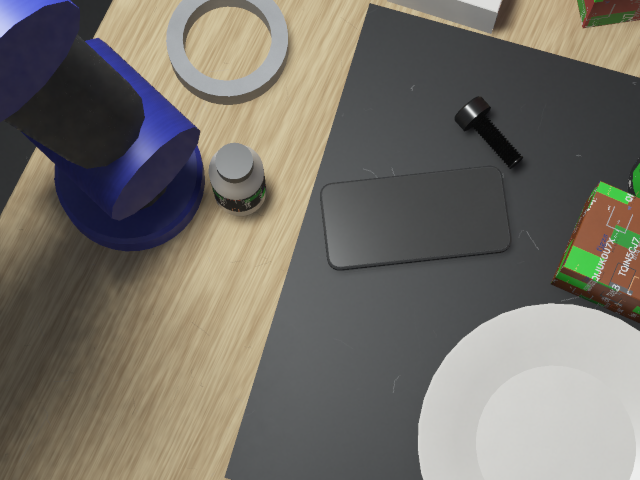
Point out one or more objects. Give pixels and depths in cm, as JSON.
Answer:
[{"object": "bottle", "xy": [237, 179], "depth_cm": 123.5}, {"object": "phone", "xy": [415, 218], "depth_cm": 131.2}]

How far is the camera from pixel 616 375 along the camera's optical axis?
4.206ft

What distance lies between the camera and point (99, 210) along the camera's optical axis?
128.7 cm

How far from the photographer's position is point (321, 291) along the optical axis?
51.44 inches

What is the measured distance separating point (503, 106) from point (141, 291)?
1.140ft

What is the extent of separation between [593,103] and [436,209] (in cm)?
16.8

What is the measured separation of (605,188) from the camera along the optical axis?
49.30 inches

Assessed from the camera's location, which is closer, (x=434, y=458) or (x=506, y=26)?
(x=434, y=458)

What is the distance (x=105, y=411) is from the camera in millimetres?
1285

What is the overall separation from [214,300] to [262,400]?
0.093 meters

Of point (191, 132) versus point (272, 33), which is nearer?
point (191, 132)

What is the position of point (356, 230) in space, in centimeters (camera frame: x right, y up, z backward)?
(3.1, 0.8, -131.0)

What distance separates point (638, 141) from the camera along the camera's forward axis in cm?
133.5

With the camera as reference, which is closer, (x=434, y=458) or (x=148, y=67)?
(x=434, y=458)

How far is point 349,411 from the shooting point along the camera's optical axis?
128.4 cm

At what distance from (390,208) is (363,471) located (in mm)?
221

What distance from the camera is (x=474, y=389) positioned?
50.34 inches

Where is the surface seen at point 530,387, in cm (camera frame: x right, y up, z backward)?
(17.3, -12.1, -128.4)
